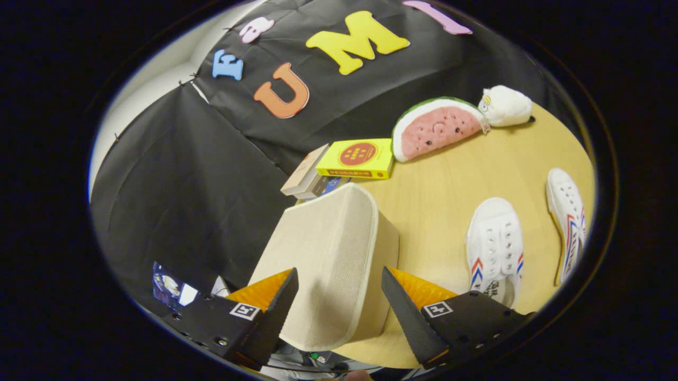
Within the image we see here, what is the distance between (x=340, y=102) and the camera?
0.674 meters

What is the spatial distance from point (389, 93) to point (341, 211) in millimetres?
637

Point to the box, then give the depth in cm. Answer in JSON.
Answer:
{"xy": [328, 259], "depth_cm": 17.4}

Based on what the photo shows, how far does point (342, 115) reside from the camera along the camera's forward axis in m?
0.724

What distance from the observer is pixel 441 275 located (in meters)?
0.214

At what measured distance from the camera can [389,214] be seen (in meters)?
0.402

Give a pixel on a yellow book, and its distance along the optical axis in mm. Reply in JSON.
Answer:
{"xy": [359, 157], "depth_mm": 545}

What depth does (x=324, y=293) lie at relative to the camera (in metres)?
0.143

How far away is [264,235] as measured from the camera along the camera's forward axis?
0.987 m

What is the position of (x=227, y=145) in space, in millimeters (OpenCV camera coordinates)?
(-765, -362, 886)

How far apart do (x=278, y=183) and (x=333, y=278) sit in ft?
3.410

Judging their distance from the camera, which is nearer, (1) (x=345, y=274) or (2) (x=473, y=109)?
(1) (x=345, y=274)

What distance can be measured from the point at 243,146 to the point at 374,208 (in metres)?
1.073

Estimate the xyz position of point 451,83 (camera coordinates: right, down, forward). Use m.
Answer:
(0.421, -0.494, 0.418)

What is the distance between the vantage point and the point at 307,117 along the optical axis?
0.786 meters

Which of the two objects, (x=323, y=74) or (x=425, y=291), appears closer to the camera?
(x=425, y=291)

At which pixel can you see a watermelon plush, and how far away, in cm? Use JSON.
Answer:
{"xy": [437, 127], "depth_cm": 37.0}

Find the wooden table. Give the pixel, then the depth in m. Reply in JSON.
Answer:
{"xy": [439, 196], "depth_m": 0.338}

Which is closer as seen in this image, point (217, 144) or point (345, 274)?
point (345, 274)

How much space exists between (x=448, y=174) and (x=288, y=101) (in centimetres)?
83.4

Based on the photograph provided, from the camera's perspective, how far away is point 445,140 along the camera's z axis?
38.4cm

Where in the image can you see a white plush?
(506, 106)
